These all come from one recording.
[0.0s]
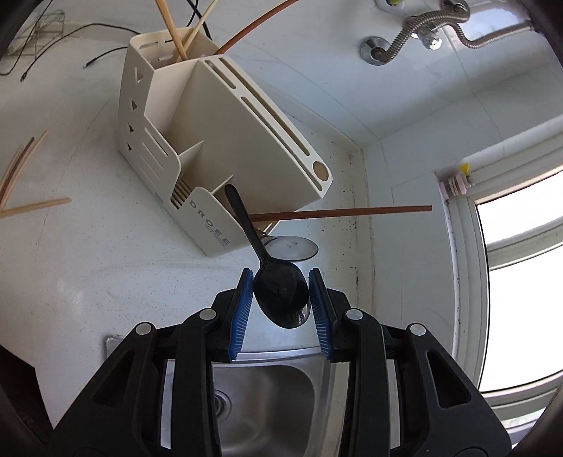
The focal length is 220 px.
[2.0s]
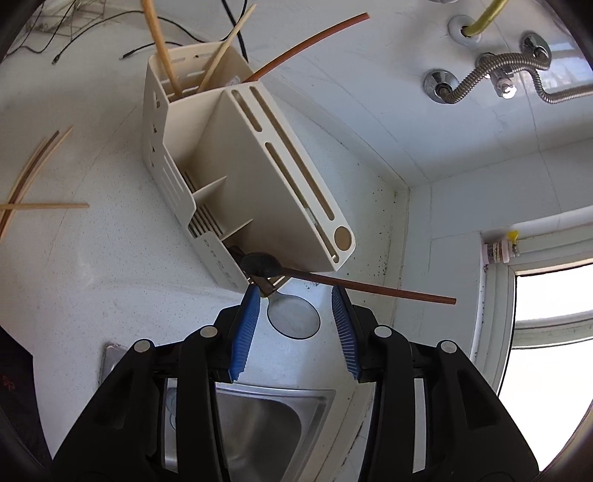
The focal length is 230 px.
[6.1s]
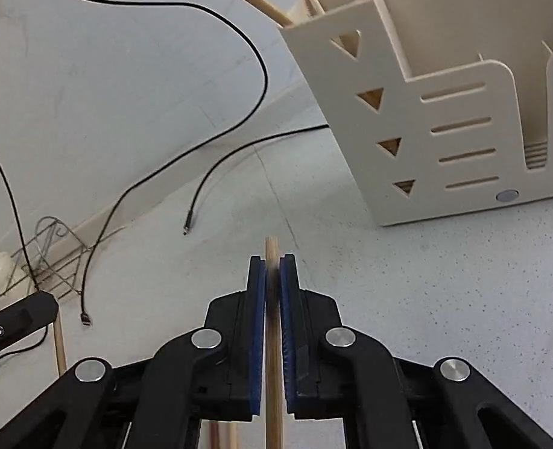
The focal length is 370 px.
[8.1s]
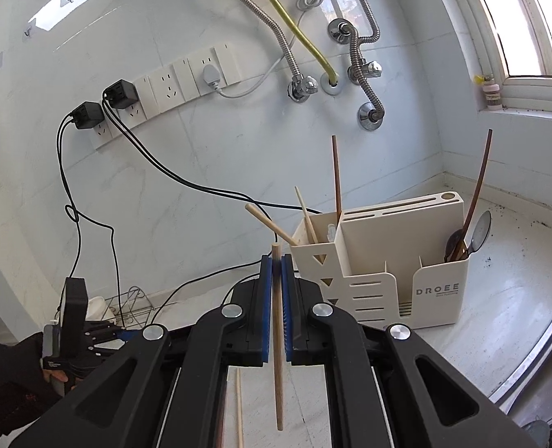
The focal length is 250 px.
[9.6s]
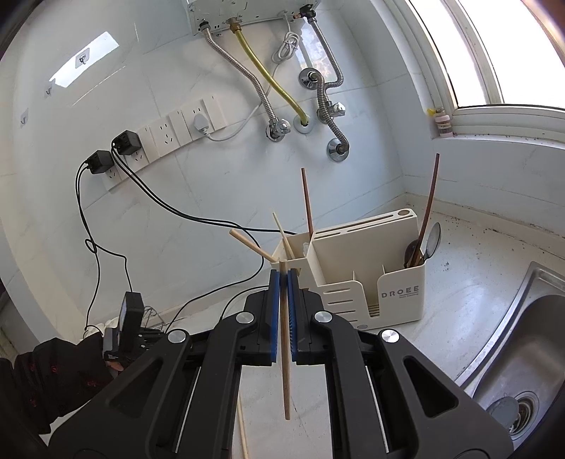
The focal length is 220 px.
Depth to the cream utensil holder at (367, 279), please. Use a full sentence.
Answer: Measured from the camera, the cream utensil holder at (367, 279) is 31.1 centimeters away.
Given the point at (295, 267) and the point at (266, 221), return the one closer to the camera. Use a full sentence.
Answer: Between the point at (295, 267) and the point at (266, 221), the one that comes first in depth is the point at (295, 267).
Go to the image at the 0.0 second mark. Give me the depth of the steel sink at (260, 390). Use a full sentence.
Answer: The depth of the steel sink at (260, 390) is 26.8 centimeters.
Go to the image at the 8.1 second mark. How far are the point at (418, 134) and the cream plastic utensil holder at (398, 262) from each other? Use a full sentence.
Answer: The real-world distance between the point at (418, 134) and the cream plastic utensil holder at (398, 262) is approximately 42.0 centimeters.
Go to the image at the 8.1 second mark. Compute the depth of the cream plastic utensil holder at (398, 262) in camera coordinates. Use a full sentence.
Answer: The estimated depth of the cream plastic utensil holder at (398, 262) from the camera is 29.4 centimeters.
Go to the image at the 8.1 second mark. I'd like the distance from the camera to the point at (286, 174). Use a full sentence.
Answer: The point at (286, 174) is at a depth of 51.5 centimeters.
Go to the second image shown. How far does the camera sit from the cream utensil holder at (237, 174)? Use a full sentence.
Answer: The cream utensil holder at (237, 174) lies at roughly 17.9 centimeters from the camera.
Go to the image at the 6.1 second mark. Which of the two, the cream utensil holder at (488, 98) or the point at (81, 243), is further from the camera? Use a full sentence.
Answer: Of the cream utensil holder at (488, 98) and the point at (81, 243), the camera is farther from the point at (81, 243).
